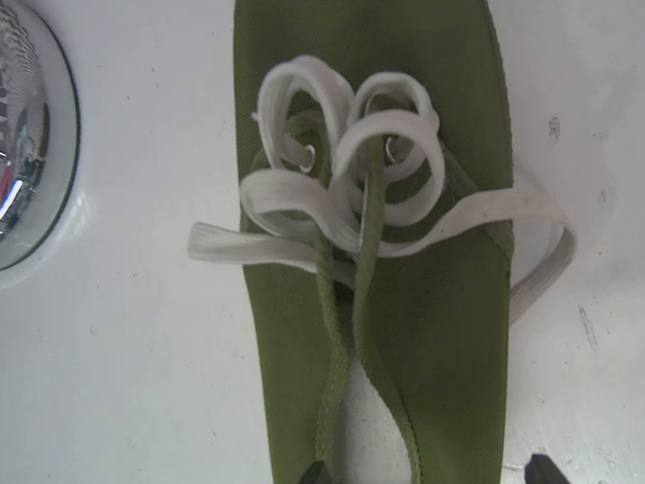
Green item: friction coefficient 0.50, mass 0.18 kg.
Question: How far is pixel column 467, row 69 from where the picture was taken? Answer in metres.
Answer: 0.119 meters

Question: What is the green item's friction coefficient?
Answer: The green item's friction coefficient is 0.50.

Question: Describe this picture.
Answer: A flat olive-green shoe-like item with green straps and a curly white lace lies on a white surface, with part of a shiny round object at the left edge.

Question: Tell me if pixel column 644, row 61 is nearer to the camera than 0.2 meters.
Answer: yes

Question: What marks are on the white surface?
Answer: a few small dark scuffs

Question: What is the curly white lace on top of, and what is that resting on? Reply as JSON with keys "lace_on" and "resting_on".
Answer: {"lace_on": "green shoe-like item", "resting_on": "white surface"}

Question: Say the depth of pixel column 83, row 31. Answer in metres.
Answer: 0.236 meters

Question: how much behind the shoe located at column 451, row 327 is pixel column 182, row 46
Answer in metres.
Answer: 0.095 meters

